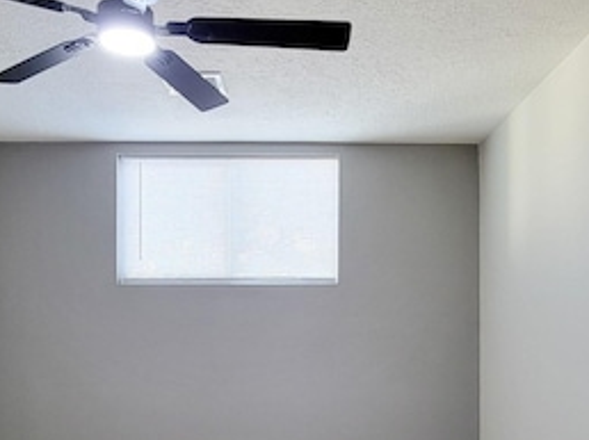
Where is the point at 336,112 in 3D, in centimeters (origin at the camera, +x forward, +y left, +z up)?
(364, -23, 55)

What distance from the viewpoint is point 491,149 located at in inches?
157

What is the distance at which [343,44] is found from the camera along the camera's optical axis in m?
1.86

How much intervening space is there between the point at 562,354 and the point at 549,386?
0.22 metres

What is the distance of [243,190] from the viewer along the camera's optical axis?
4.29 meters

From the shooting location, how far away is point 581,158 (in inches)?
106

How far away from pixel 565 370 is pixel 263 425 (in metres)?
1.97

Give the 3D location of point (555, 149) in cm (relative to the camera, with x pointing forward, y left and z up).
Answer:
(297, -116, 29)

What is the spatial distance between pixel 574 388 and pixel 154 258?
2.65 metres

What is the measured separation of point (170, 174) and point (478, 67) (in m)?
2.11

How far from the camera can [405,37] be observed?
269 cm

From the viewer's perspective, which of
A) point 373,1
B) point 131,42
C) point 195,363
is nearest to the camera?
point 131,42

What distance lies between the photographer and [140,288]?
4140 mm

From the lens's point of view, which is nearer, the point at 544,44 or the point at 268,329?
the point at 544,44

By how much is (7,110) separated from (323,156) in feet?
5.99

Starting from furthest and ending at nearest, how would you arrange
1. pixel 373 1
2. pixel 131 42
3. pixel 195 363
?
pixel 195 363, pixel 373 1, pixel 131 42

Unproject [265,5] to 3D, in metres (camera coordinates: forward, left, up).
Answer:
(2.42, 0.10, 0.72)

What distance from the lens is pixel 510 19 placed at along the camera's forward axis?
255 cm

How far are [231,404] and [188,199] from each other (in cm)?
135

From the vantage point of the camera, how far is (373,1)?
2395 millimetres

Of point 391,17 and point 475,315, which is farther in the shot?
point 475,315

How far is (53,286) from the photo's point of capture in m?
4.13
